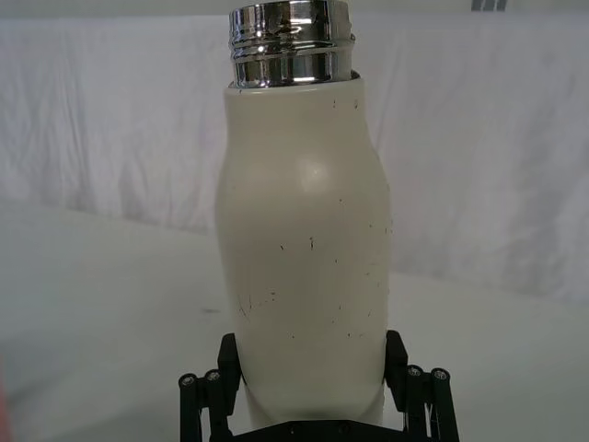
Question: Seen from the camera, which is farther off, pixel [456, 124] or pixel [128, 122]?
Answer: pixel [128, 122]

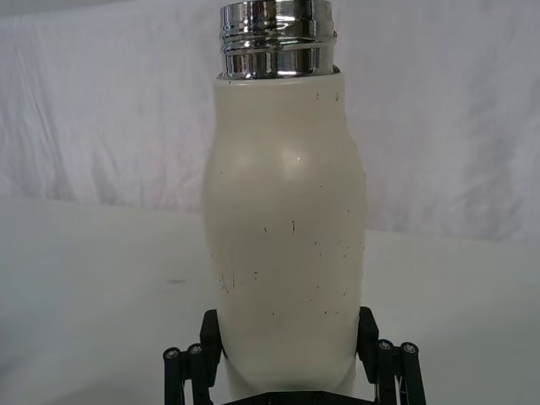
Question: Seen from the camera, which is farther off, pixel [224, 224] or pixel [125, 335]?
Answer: pixel [125, 335]

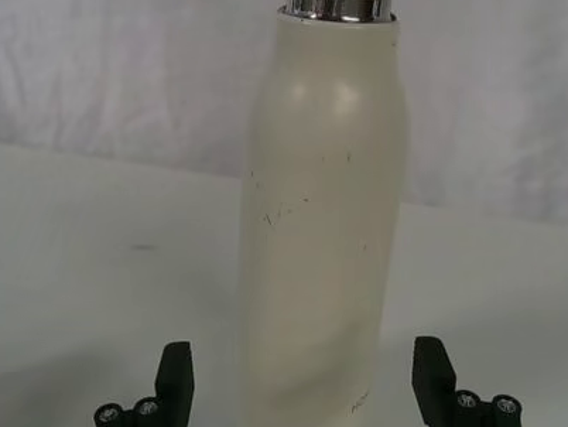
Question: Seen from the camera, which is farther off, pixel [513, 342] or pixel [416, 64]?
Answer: pixel [416, 64]

